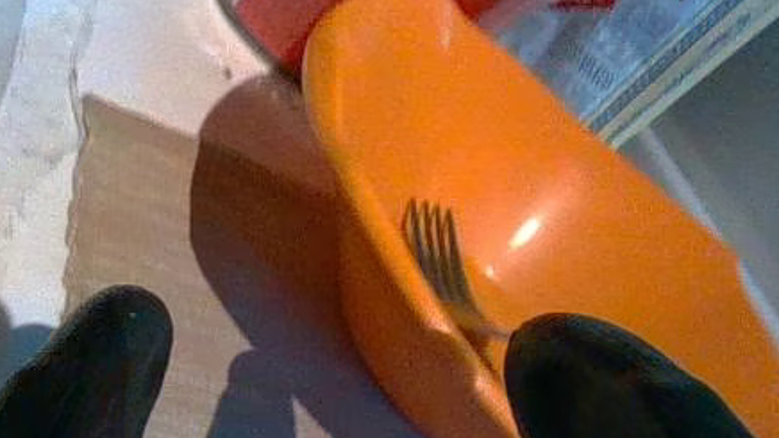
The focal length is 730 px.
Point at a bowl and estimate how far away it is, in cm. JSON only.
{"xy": [567, 226], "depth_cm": 24.5}
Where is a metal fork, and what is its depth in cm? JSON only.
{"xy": [431, 235], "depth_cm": 23.6}
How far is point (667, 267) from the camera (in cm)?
24.7
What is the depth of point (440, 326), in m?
0.124
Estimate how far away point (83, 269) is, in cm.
15.7
